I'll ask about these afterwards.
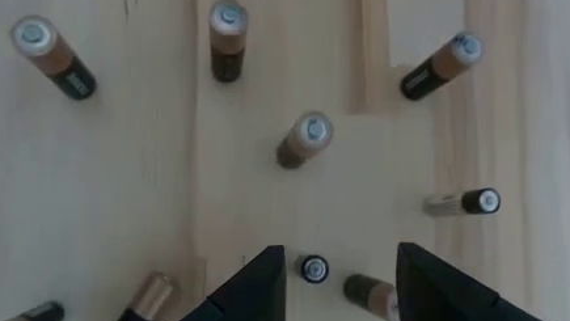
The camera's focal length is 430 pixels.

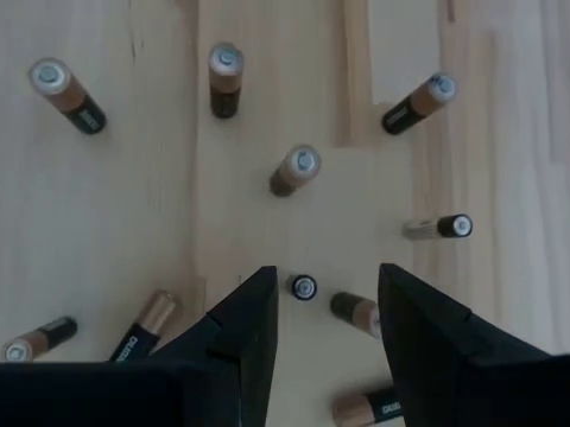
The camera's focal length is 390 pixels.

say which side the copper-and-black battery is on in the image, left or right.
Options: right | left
left

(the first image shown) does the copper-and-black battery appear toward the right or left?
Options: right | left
left

